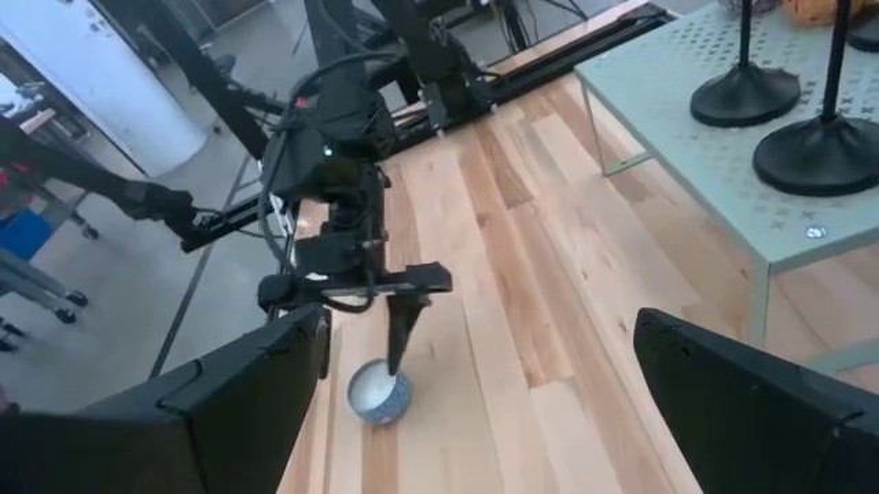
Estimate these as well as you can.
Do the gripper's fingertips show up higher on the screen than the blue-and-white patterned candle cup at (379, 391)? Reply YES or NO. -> YES.
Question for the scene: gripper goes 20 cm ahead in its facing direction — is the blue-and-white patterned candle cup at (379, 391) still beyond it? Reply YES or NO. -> YES.
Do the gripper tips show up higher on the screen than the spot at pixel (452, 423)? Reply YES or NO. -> YES.
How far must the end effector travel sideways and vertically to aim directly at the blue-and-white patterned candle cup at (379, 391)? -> Just 7.0 cm left and 23.1 cm down.
